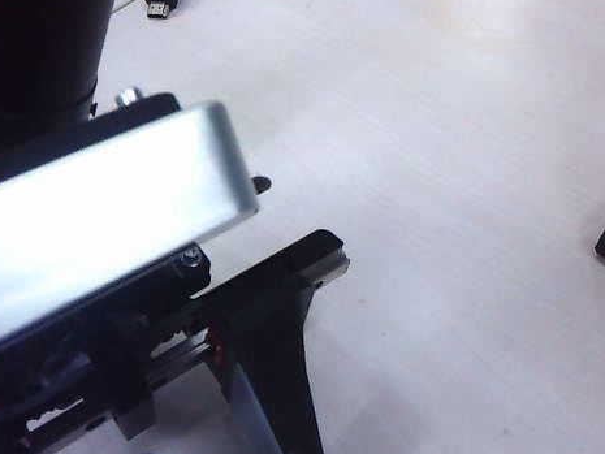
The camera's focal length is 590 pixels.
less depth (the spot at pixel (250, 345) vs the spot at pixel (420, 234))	The spot at pixel (250, 345)
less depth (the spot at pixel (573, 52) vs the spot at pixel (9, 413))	The spot at pixel (9, 413)
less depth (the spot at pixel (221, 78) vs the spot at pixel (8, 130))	The spot at pixel (8, 130)
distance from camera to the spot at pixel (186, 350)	18.0 centimeters
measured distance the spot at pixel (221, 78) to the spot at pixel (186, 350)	20.6 centimeters
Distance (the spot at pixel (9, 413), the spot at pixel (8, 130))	7.8 centimeters
